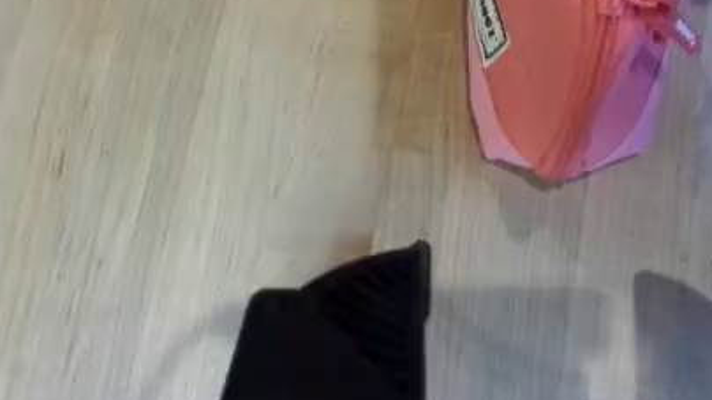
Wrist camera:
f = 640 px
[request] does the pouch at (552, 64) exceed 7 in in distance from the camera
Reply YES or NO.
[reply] YES
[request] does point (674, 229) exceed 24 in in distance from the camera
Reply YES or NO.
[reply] NO
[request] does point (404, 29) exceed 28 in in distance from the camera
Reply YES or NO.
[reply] NO
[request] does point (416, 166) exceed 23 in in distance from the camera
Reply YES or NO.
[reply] NO
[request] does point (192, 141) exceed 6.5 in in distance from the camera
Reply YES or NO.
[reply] YES
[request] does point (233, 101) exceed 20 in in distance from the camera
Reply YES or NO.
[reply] NO
